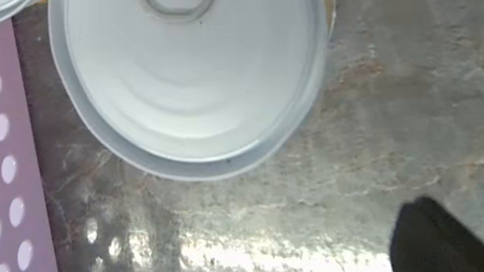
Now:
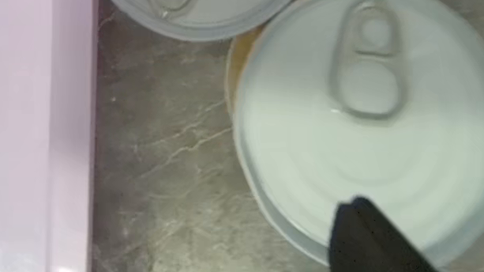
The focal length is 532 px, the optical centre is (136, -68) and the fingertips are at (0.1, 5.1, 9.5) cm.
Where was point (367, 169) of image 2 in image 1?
[191, 69]
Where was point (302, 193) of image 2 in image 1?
[140, 112]
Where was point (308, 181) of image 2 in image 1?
[141, 98]
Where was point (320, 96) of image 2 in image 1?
[133, 2]
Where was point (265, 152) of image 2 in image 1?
[95, 81]
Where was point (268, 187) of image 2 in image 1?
[108, 116]
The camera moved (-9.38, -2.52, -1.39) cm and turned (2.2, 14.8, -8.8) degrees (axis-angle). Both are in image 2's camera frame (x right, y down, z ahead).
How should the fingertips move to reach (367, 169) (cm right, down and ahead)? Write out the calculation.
In image 1: (191, 69)
Lens distortion: small
Corrected for the turn = (191, 69) rotated by (-2.2, -14.8, 8.8) degrees = (29, 89)
Disparity in x = 29 - 367 = -338 px
Pixels from centre = 29 - 136 = -107 px
Depth = (focal length * move right - pixels from centre * move ahead) / disparity = (532 * (-9.38) - (-107) * (-1.39)) / (-338) = (-4990.16 - 148.73) / (-338) = -5138.89 / (-338) = 15.2 cm
Right of the camera: about 6.6 cm
Down from the camera: about 6.3 cm
From the fingertips = (right, down, depth) - fingertips = (6.6, 6.3, 15.2) - (0.1, 5.1, 9.5) = (6.5, 1.2, 5.7) cm
Is that point where the fingertips would close? no
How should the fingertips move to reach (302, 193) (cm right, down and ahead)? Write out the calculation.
In image 1: (140, 112)
Lens distortion: small
Corrected for the turn = (140, 112) rotated by (-2.2, -14.8, 8.8) degrees = (-32, 130)
Disparity in x = -32 - 302 = -334 px
Pixels from centre = -32 - 136 = -168 px
Depth = (focal length * move right - pixels from centre * move ahead) / disparity = (532 * (-9.38) - (-168) * (-1.39)) / (-334) = (-4990.16 - 233.52) / (-334) = -5223.68 / (-334) = 15.6 cm
Right of the camera: about 4.9 cm
Down from the camera: about 7.1 cm
From the fingertips = (right, down, depth) - fingertips = (4.9, 7.1, 15.6) - (0.1, 5.1, 9.5) = (4.8, 2.0, 6.1) cm
Is that point where the fingertips would close? no
